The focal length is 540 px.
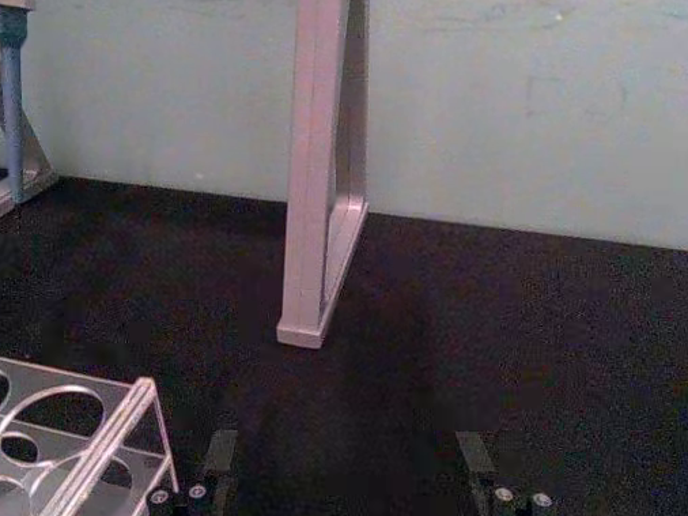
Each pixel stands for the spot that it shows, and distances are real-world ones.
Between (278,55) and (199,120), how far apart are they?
0.088m

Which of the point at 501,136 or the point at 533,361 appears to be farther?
the point at 501,136

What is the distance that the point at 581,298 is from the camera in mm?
353

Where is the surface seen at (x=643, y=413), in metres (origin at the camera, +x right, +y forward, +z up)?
(0.151, 0.271, -0.078)

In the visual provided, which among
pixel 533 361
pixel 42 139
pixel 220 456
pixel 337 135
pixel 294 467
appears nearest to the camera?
pixel 220 456

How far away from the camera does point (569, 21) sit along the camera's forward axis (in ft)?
1.176

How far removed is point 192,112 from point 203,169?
5.0cm

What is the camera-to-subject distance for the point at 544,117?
1.282 feet

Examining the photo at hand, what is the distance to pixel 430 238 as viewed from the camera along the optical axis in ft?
1.348

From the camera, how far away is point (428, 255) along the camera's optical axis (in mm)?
391

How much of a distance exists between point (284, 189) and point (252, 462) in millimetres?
272

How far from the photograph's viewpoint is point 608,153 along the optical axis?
1.297 feet

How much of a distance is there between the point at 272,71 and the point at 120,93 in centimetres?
13.5

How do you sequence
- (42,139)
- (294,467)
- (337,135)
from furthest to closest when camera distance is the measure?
(42,139)
(337,135)
(294,467)

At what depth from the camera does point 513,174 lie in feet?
1.362

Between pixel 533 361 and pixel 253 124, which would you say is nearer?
pixel 533 361

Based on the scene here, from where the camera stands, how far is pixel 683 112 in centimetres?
37.4

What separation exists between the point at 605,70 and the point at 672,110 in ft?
0.179

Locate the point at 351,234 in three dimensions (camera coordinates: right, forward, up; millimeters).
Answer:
(5, 386, 16)

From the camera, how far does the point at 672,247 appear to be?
419mm

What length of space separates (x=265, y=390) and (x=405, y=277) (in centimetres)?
13.6

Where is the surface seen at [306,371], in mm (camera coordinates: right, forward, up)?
(-20, 285, -61)

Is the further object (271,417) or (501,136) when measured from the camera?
(501,136)
